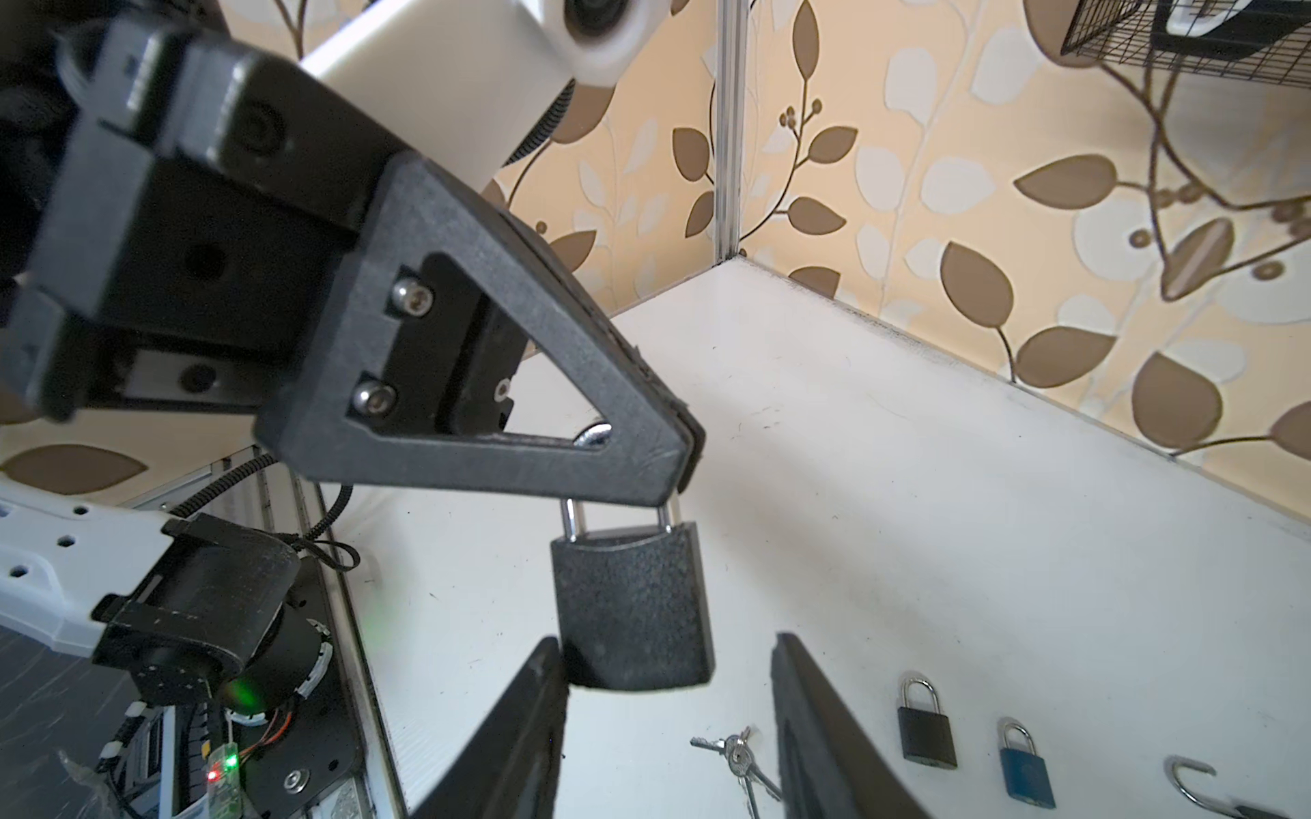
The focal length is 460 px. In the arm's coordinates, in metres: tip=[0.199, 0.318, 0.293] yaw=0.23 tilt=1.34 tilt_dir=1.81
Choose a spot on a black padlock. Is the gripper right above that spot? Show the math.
Black padlock: at (632, 609)
Where the gripper would land: (666, 660)
Gap right in the picture ~ -0.006 m
Gap up in the picture ~ 0.005 m
Picture right, in the arm's axes = (cos(yaw), sin(yaw)) = (cos(0.23), sin(0.23)) = (0.974, 0.228)
Picture up, in the arm's axes = (-sin(yaw), cos(yaw)) = (-0.228, 0.974)
Move = gap right * picture right + gap up * picture up = -0.006 * (0.974, 0.228) + 0.005 * (-0.228, 0.974) = (-0.007, 0.004) m
New position = tip + move = (0.199, 0.318) + (-0.007, 0.004) = (0.192, 0.322) m
Distance to move = sqrt((-0.007)**2 + 0.004**2) = 0.008 m
Lined up (within 0.02 m)? 0.008 < 0.02, so yes
